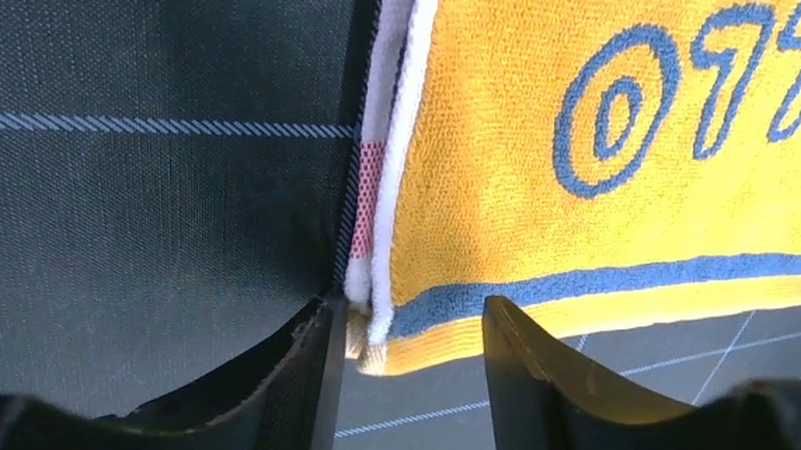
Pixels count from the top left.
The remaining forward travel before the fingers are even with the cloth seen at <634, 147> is 4 cm.
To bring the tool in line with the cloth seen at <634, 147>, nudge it right.
